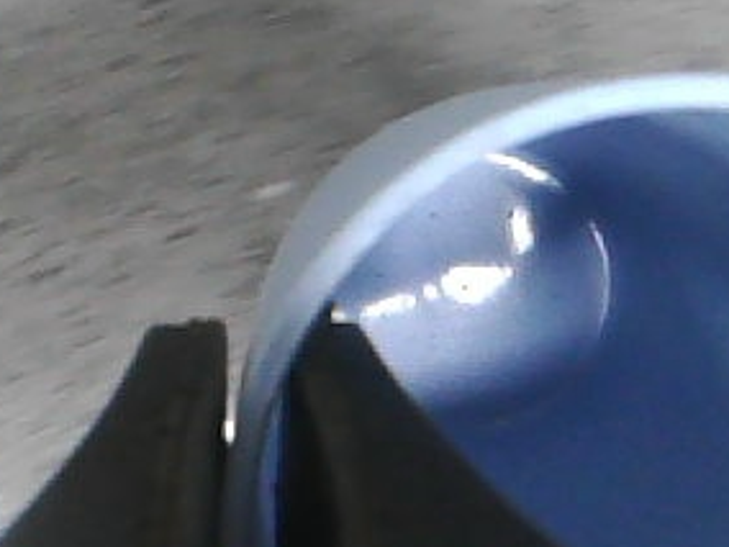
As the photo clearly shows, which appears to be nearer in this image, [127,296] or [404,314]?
[404,314]

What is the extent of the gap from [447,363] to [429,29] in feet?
0.230

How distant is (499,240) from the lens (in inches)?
8.02

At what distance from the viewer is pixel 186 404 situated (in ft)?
0.337

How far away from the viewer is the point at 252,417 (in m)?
0.109

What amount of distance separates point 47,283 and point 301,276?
12.8 cm

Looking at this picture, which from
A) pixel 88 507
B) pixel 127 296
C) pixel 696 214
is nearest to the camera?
pixel 88 507

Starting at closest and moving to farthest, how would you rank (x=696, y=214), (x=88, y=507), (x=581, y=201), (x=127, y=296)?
(x=88, y=507)
(x=696, y=214)
(x=581, y=201)
(x=127, y=296)

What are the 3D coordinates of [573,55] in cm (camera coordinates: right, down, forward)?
(4.1, -4.2, 24.6)

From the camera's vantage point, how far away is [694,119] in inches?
5.81

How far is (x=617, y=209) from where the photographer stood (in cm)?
19.3

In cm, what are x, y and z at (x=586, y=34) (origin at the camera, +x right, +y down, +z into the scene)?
(4.3, -4.6, 24.6)

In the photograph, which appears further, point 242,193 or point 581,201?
point 242,193

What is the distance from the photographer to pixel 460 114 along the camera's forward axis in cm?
12.2

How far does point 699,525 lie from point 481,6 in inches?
4.34

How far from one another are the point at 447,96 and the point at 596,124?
0.219 ft

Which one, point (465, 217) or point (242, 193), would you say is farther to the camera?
point (242, 193)

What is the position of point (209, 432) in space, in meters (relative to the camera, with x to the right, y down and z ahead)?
(-0.013, 0.013, 0.103)

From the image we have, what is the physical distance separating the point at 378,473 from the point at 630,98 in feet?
0.133

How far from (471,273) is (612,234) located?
22 millimetres

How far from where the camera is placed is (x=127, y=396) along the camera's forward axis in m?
0.105

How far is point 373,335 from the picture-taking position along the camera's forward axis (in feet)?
0.667

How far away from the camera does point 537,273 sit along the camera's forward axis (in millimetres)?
204
